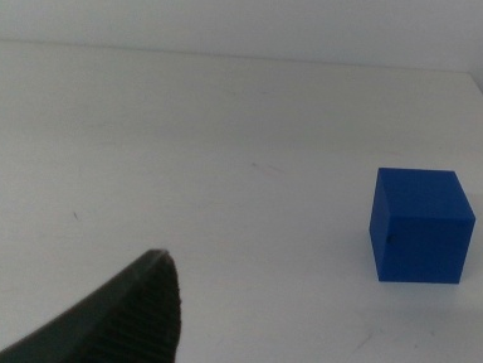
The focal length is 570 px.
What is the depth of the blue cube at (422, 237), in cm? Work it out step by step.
Actual size ≈ 6.8 cm
Edge pixels: (421, 283), (424, 170)
Size in the image = √((424 − 421)² + (283 − 170)²) = 113 px
Distance from the camera = focal length × actual size / size in the image = 570 × 6.8 / 113 = 34.3 cm
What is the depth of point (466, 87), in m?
0.625
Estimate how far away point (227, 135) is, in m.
0.482
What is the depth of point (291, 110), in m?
0.534
